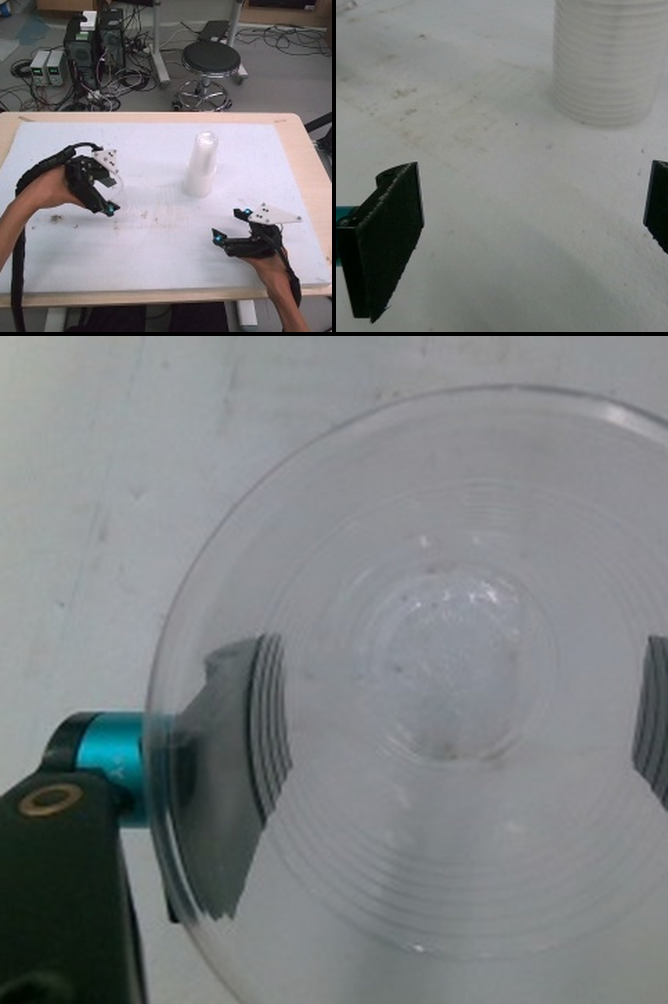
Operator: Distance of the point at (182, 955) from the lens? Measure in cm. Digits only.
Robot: 20.1
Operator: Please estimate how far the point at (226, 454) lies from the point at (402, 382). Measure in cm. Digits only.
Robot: 7.1
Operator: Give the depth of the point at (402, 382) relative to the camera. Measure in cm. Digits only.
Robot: 22.5
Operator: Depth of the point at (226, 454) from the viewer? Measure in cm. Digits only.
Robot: 23.0
